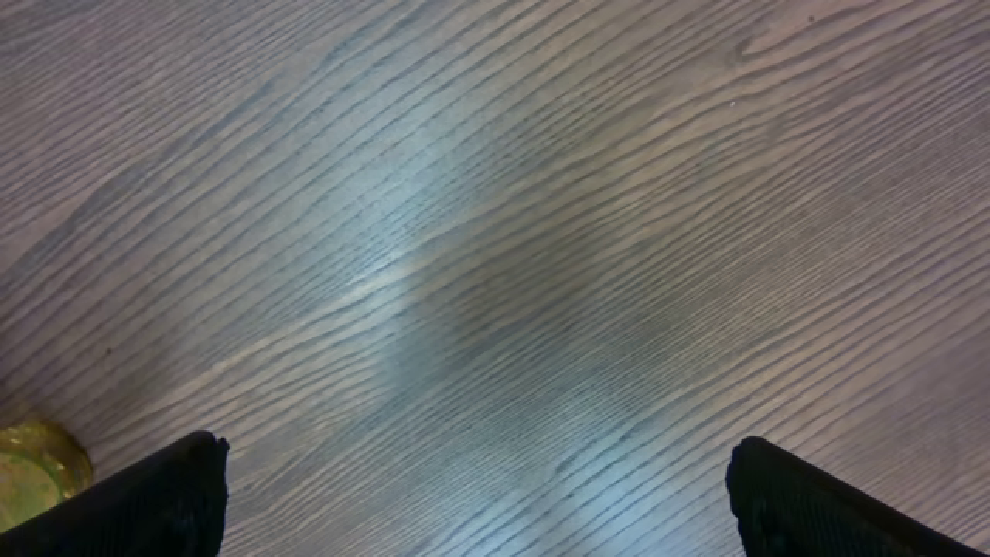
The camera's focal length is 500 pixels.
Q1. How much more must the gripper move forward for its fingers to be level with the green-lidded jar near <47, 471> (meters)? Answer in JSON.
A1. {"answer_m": 0.122}

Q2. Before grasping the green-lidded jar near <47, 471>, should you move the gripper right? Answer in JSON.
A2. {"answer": false}

